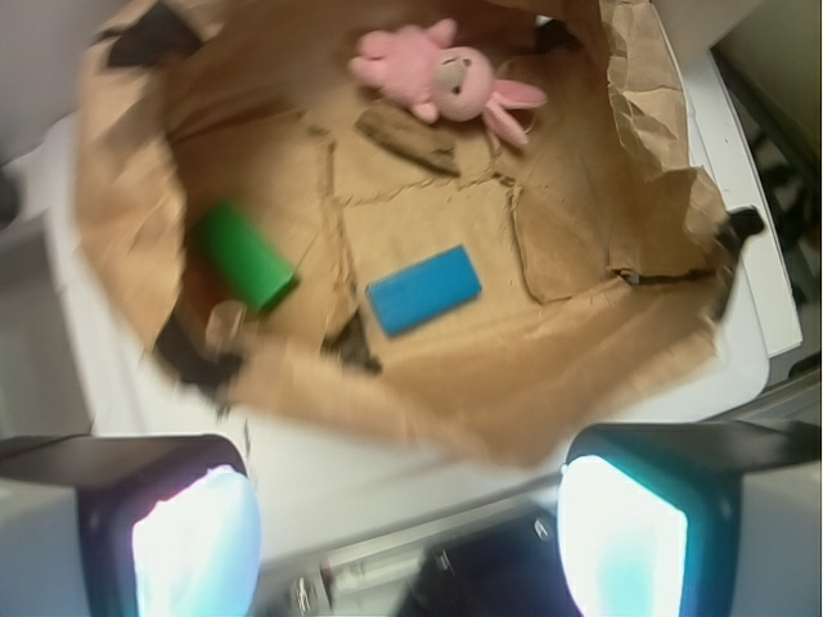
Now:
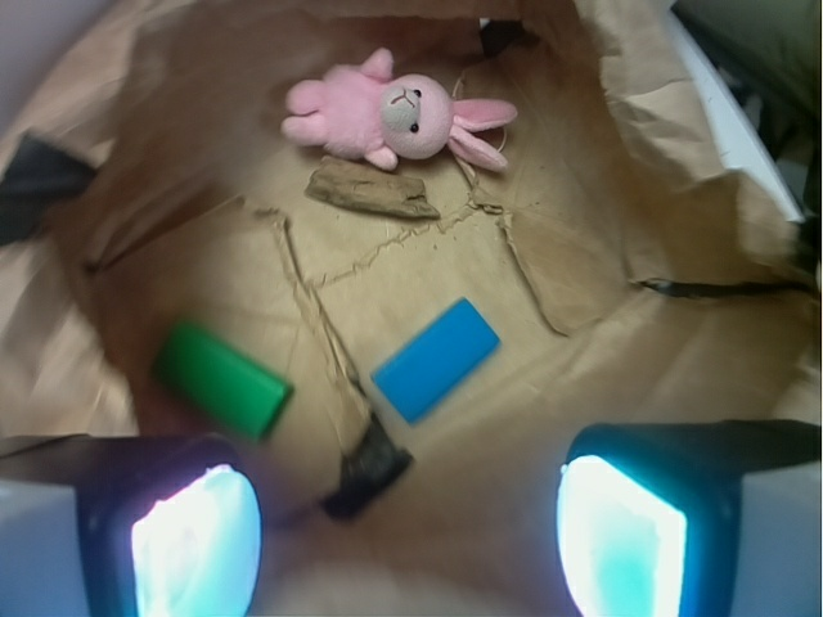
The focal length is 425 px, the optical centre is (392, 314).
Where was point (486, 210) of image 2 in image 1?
[501, 179]
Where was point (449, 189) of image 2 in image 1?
[475, 155]
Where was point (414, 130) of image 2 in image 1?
[456, 92]
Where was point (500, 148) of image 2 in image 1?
[527, 131]
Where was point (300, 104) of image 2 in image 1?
[369, 49]
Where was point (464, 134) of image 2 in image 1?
[498, 108]
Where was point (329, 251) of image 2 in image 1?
[361, 178]
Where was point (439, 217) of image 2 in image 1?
[459, 175]
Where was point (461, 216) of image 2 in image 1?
[478, 179]
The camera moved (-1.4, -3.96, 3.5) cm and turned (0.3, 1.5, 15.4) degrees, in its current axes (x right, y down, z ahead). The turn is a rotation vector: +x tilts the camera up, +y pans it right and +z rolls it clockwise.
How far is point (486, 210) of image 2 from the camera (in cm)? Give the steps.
In image 1: (501, 179)
Lens distortion: small
Corrected for the turn = (501, 179) rotated by (-0.3, -1.5, -15.4) degrees = (450, 160)
Shift in y = 160 - 210 = -50 px
Pixels from centre = 160 - 314 = -154 px
Depth = (focal length * move down - pixels from centre * move ahead) / shift = (425 * (-3.96) - (-154) * 3.5) / (-50) = (-1683 - (-539)) / (-50) = -1144 / (-50) = 22.9 cm
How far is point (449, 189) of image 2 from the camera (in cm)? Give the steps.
In image 1: (475, 155)
Lens distortion: small
Corrected for the turn = (475, 155) rotated by (-0.3, -1.5, -15.4) degrees = (419, 143)
Shift in y = 143 - 189 = -46 px
Pixels from centre = 143 - 314 = -171 px
Depth = (focal length * move down - pixels from centre * move ahead) / shift = (425 * (-3.96) - (-171) * 3.5) / (-46) = (-1683 - (-598.5)) / (-46) = -1084.5 / (-46) = 23.6 cm
